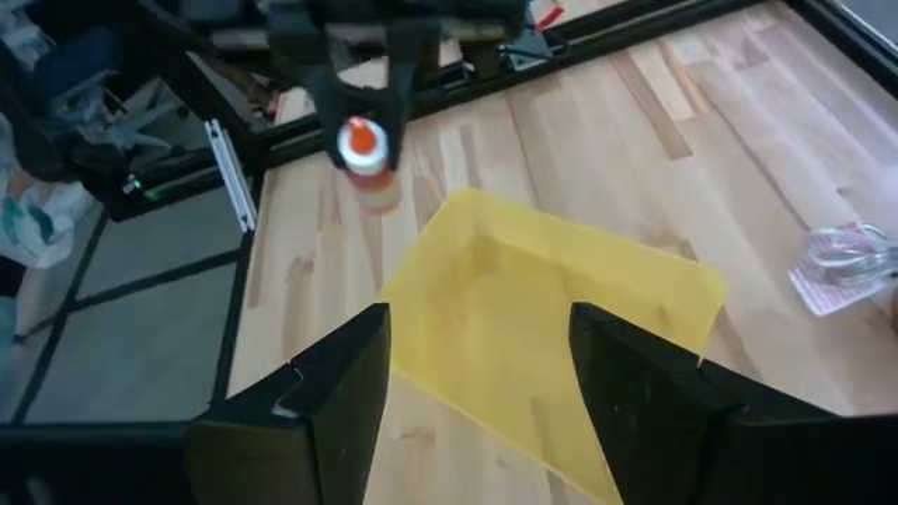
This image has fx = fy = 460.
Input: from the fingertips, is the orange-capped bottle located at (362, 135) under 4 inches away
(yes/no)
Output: No.
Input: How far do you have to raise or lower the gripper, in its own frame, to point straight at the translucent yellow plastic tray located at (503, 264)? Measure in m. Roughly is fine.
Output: It's 0.12 meters down in the gripper's frame.
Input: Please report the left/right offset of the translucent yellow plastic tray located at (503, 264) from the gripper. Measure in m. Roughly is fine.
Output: From here, 0.05 meters to the right.
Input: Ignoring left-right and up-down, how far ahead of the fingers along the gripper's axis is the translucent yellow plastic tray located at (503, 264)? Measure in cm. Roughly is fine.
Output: 34 centimeters.
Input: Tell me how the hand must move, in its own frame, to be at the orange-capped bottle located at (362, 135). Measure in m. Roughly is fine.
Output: You'd move 0.06 meters to the left, 0.03 meters up and 0.16 meters forward.
